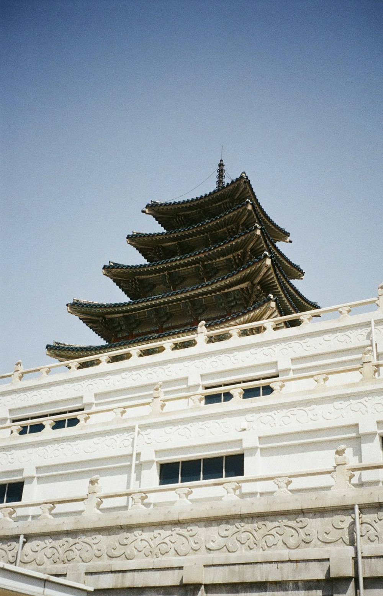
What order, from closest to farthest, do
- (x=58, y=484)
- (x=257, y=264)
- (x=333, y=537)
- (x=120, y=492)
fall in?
1. (x=333, y=537)
2. (x=120, y=492)
3. (x=58, y=484)
4. (x=257, y=264)

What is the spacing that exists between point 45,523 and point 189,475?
15.1 ft

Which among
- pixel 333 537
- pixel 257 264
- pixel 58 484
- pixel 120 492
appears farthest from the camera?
pixel 257 264

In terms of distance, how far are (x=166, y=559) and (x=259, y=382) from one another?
258 inches

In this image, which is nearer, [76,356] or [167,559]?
[167,559]

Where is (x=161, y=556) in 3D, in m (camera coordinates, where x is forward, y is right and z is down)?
(14.68, -0.66, 5.74)

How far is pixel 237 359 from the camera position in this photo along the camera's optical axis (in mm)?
23656

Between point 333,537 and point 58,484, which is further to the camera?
point 58,484

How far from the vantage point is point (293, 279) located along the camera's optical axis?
138 ft

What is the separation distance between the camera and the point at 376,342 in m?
21.5

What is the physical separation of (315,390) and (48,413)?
40.2 feet

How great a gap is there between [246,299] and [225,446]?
12295mm

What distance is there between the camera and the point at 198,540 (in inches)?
570

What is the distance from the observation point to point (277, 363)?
22.8 meters

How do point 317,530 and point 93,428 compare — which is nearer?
point 317,530

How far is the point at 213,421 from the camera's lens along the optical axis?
777 inches

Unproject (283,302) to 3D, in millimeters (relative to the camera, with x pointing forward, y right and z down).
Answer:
(31984, 4475, 204)

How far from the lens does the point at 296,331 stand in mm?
22891

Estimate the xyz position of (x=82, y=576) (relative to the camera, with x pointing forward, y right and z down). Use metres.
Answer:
(15.19, -2.50, 6.39)

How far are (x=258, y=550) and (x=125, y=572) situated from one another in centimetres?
313

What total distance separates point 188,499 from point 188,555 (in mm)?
3774

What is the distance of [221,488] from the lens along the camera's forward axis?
1834 centimetres

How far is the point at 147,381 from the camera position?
81.5 ft
